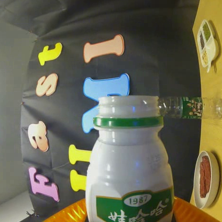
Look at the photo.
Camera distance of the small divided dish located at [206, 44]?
Its depth is about 15.4in.

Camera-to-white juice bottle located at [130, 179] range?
It's roughly 2.7in from the lens.

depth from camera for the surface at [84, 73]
Depth: 36.2in.

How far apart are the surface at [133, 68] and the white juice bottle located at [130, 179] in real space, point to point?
They're about 31.8in apart.

